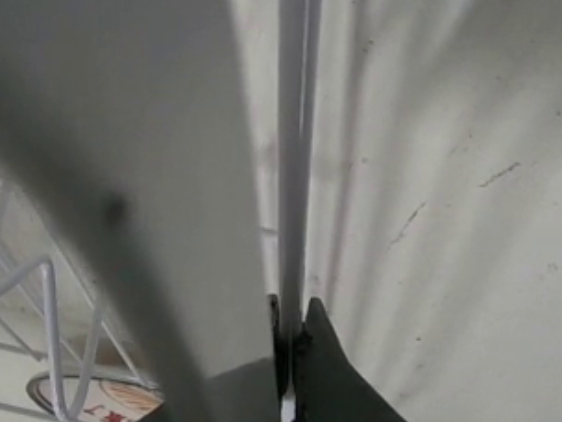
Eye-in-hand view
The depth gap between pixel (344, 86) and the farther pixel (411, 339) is 13 cm.
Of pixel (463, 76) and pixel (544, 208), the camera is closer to pixel (463, 76).
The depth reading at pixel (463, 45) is 16 cm.
